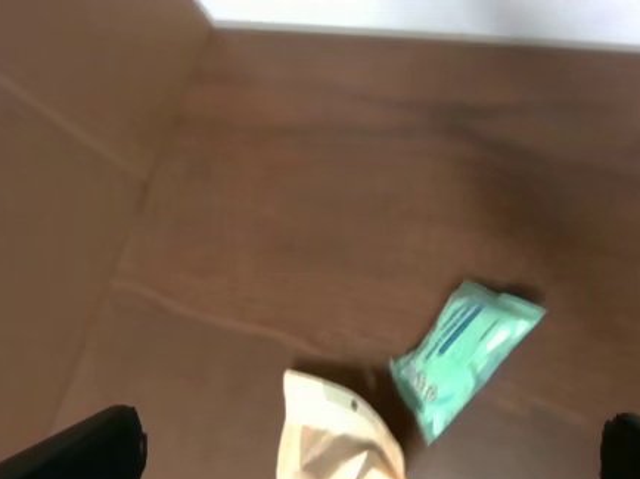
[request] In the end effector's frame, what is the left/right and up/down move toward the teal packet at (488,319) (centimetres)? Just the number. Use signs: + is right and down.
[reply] (9.1, 12.8)
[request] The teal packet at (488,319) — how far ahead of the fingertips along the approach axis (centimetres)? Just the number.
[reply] 24.5
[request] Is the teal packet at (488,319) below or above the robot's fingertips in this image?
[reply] above
